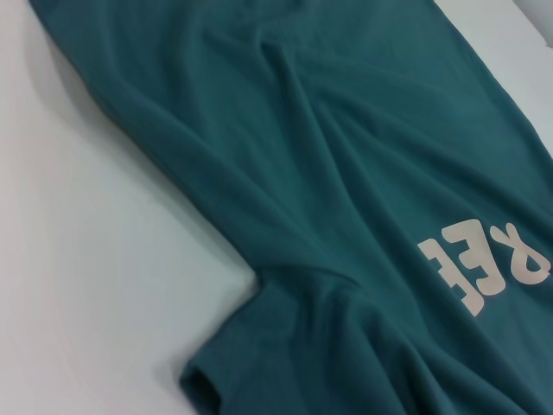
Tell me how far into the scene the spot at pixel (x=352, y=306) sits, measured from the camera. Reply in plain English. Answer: About 247 mm.
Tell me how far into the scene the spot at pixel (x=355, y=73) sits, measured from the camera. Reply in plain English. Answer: About 424 mm.
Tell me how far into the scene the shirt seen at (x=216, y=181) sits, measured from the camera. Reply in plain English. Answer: About 264 mm.
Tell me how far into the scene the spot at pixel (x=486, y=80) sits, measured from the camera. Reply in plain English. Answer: About 578 mm.
